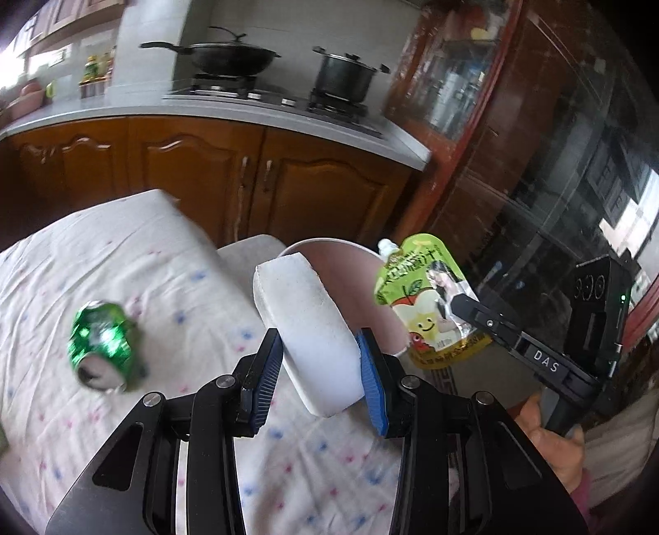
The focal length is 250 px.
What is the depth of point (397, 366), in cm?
8.8
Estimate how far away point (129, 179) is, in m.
0.646
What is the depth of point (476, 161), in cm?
54.4
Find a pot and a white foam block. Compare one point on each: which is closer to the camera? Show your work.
Pot: pixel (344, 77), depth ≈ 68.3 cm
White foam block: pixel (321, 350), depth ≈ 10.5 cm
Compare the depths: 10.5 < 68.3
Closer: white foam block
